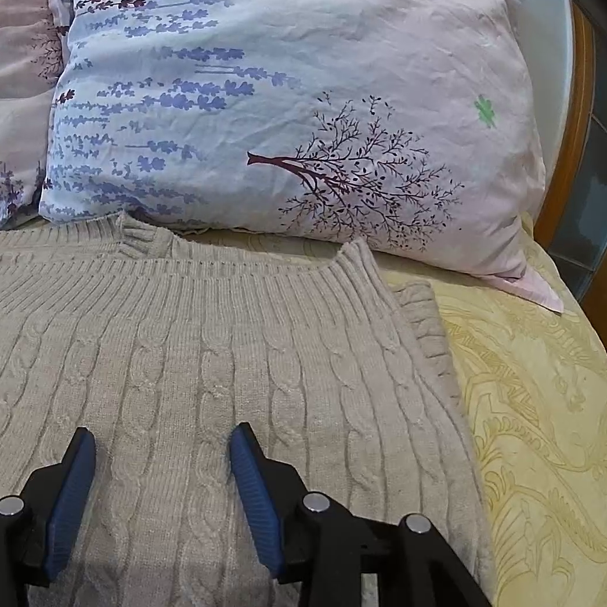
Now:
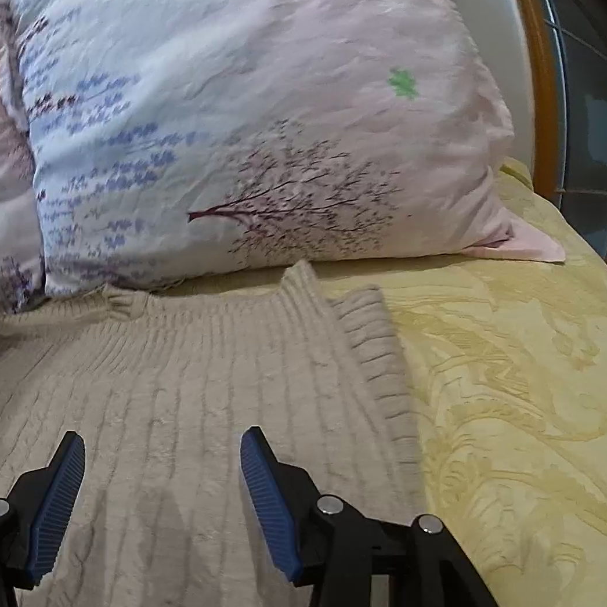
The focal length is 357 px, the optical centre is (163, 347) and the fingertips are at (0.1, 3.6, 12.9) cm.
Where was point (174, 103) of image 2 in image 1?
[270, 38]
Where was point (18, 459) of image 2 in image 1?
out of view
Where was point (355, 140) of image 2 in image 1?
[436, 143]
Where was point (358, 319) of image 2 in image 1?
[417, 312]
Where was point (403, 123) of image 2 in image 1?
[478, 145]
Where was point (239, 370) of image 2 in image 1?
[301, 341]
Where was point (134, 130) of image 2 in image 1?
[214, 51]
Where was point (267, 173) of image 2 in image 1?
[347, 142]
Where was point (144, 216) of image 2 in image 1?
[196, 144]
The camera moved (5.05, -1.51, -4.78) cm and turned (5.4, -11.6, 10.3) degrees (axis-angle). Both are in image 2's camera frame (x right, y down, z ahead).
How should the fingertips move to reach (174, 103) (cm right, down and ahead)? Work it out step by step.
Match in image 1: (270, 38)
Lens distortion: too large to triangulate
Depth by eye ≈ 19.1 cm
Right of the camera ≈ 0.7 cm
Down from the camera ≈ -15.8 cm
Offset = (right, down, depth) - fingertips = (0.7, -15.8, 19.1) - (0.1, 3.6, 12.9) = (0.6, -19.4, 6.2) cm
Between the fingers? no
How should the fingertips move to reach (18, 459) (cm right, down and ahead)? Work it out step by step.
Match in image 1: out of view, so can't triangulate
Depth by eye ≈ 18.0 cm
Right of the camera ≈ -8.1 cm
Down from the camera ≈ 6.2 cm
Offset = (right, down, depth) - fingertips = (-8.1, 6.2, 18.0) - (0.1, 3.6, 12.9) = (-8.2, 2.6, 5.1) cm
Between the fingers? no
